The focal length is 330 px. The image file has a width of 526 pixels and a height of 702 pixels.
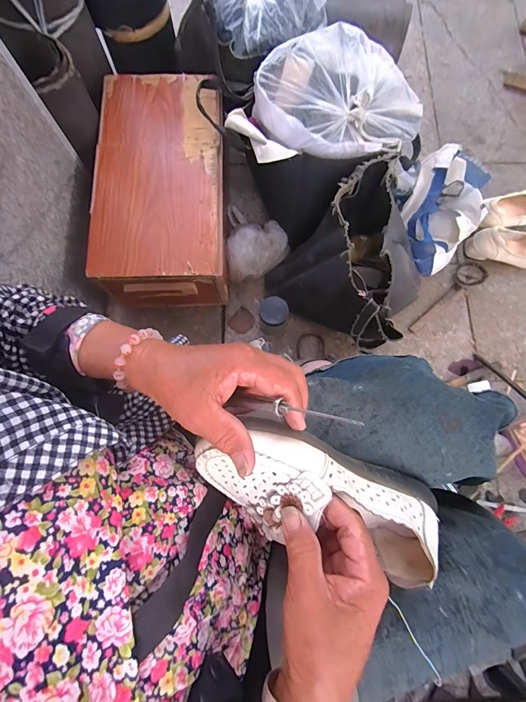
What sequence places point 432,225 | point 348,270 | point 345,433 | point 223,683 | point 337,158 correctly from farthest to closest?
1. point 432,225
2. point 337,158
3. point 348,270
4. point 345,433
5. point 223,683

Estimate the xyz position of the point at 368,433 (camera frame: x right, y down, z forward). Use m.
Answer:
(0.101, 0.079, 0.315)

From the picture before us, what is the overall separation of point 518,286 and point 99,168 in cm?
99.1

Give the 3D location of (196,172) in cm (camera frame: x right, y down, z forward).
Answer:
(-13.1, -35.3, 65.3)

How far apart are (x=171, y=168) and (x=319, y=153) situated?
295mm

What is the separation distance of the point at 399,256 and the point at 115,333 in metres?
0.54

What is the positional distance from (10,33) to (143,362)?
78.1cm

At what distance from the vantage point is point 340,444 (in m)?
0.32

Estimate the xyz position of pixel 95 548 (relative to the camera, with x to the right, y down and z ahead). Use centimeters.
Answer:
(-9.9, 11.6, 19.5)

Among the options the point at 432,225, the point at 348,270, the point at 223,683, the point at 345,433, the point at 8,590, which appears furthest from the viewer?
the point at 432,225

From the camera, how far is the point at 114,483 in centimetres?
22.3

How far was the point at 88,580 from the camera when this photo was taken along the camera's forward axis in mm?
188

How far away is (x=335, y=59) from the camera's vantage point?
1.857 feet

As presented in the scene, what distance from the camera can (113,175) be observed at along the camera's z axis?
2.179 feet

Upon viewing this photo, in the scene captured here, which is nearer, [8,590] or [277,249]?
[8,590]

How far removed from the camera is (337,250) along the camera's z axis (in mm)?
583

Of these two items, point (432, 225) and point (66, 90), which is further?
point (432, 225)

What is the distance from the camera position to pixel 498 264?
32.36 inches

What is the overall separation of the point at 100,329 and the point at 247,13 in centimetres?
70.6

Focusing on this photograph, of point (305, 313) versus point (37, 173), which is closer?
point (37, 173)

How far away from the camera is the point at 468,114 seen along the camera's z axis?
0.92 metres

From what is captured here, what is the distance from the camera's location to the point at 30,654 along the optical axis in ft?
0.51

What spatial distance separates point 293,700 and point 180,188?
718 mm
